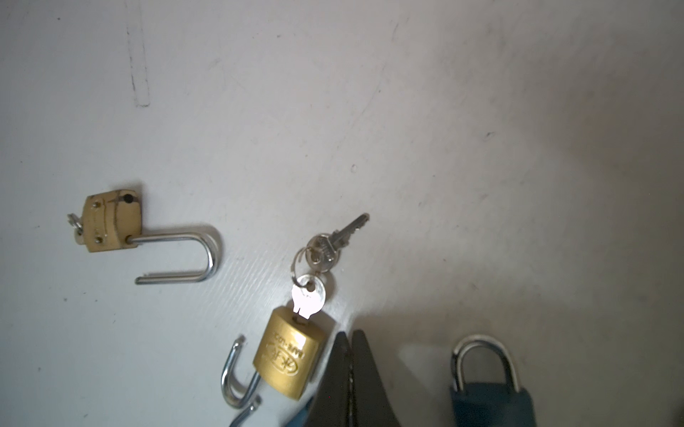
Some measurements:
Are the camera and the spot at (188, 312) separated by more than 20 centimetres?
No

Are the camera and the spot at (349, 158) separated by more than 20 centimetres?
No

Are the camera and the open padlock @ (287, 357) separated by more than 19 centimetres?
No

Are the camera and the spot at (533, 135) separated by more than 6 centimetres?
Yes

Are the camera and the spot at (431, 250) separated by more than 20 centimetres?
No

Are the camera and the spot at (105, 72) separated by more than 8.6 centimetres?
Yes

